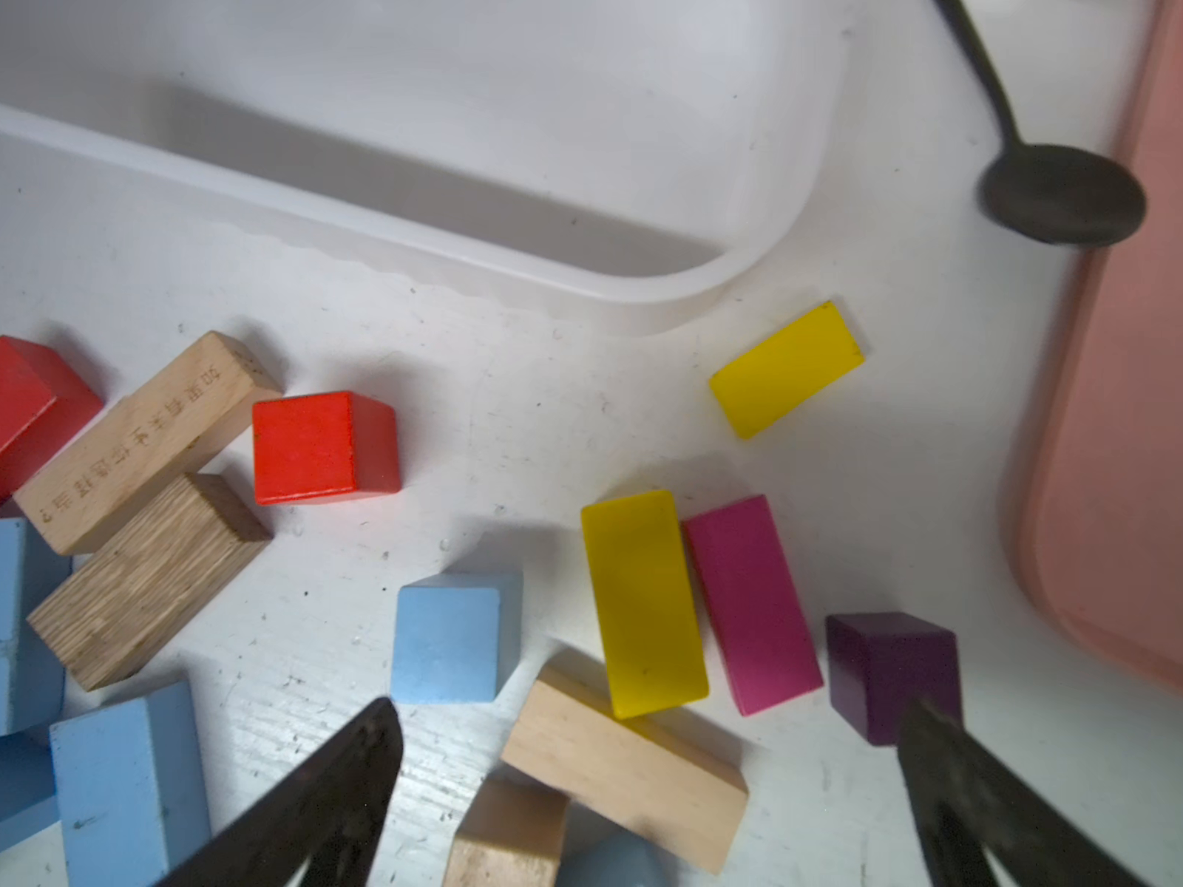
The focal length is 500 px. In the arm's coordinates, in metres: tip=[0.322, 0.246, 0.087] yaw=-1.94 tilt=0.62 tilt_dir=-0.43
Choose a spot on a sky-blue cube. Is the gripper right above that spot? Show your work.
Sky-blue cube: at (607, 857)
Spot straight below the gripper: (645, 653)
Gap right in the picture: about -0.009 m
Gap up in the picture: about -0.062 m
Picture right, in the arm's axes = (cos(yaw), sin(yaw)) = (cos(-1.94), sin(-1.94)) = (-0.361, -0.933)
Picture up, in the arm's axes = (-sin(yaw), cos(yaw)) = (0.933, -0.361)
Move = gap right * picture right + gap up * picture up = -0.009 * (-0.361, -0.933) + (-0.062) * (0.933, -0.361) = (-0.055, 0.031) m
New position = tip + move = (0.322, 0.246) + (-0.055, 0.031) = (0.267, 0.277) m
Distance to move = sqrt((-0.055)^2 + 0.031^2) = 0.063 m
Lined up (within 0.02 m)? 0.063 >= 0.02, so no
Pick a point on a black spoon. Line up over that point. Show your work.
Black spoon: at (1056, 192)
Spot straight below the gripper: (645, 653)
Gap right in the picture: about 0.148 m
Gap up in the picture: about 0.147 m
Picture right, in the arm's axes = (cos(yaw), sin(yaw)) = (cos(-1.94), sin(-1.94)) = (-0.361, -0.933)
Picture up, in the arm's axes = (-sin(yaw), cos(yaw)) = (0.933, -0.361)
Move = gap right * picture right + gap up * picture up = 0.148 * (-0.361, -0.933) + 0.147 * (0.933, -0.361) = (0.084, -0.191) m
New position = tip + move = (0.322, 0.246) + (0.084, -0.191) = (0.406, 0.055) m
Distance to move = sqrt(0.084^2 + (-0.191)^2) = 0.209 m
Lined up already (within 0.02 m)? 0.209 >= 0.02, so no
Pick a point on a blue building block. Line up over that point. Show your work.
Blue building block: at (134, 814)
Spot straight below the gripper: (645, 653)
Gap right in the picture: about -0.149 m
Gap up in the picture: about -0.046 m
Picture right, in the arm's axes = (cos(yaw), sin(yaw)) = (cos(-1.94), sin(-1.94)) = (-0.361, -0.933)
Picture up, in the arm's axes = (-sin(yaw), cos(yaw)) = (0.933, -0.361)
Move = gap right * picture right + gap up * picture up = -0.149 * (-0.361, -0.933) + (-0.046) * (0.933, -0.361) = (0.011, 0.156) m
New position = tip + move = (0.322, 0.246) + (0.011, 0.156) = (0.333, 0.402) m
Distance to move = sqrt(0.011^2 + 0.156^2) = 0.156 m
Lined up already (within 0.02 m)? 0.156 >= 0.02, so no
